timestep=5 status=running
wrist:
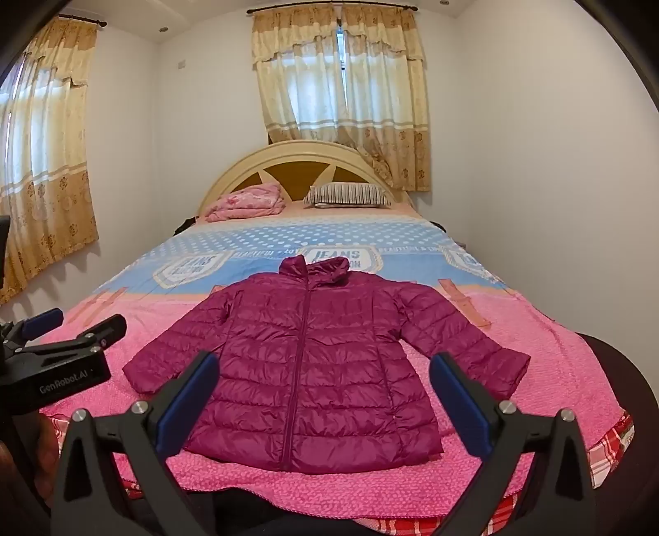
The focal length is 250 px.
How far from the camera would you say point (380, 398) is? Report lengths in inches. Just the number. 14.2
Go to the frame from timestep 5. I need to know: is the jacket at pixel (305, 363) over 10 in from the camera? Yes.
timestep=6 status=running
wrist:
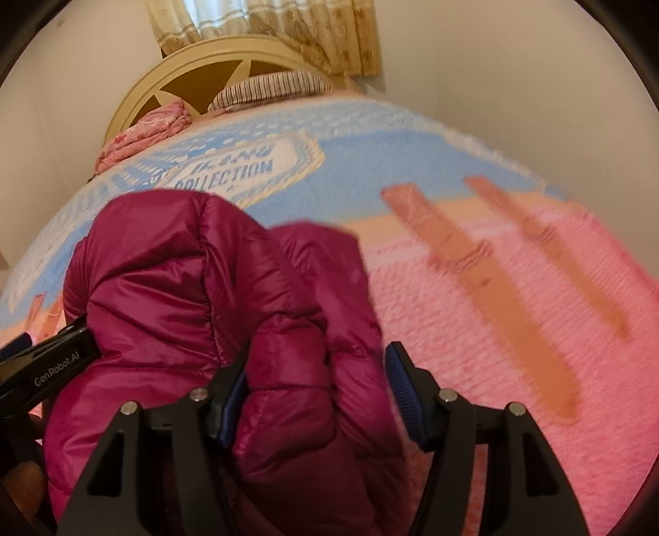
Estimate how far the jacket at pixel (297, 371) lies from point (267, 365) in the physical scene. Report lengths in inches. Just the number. 0.5
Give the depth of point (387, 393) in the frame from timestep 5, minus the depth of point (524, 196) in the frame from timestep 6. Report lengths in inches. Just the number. 4.7
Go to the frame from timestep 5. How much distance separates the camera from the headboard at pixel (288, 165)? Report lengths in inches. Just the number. 77.8
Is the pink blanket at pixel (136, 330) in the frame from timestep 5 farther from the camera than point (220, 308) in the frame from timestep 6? Yes.
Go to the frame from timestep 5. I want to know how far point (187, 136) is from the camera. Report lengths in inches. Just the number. 74.9
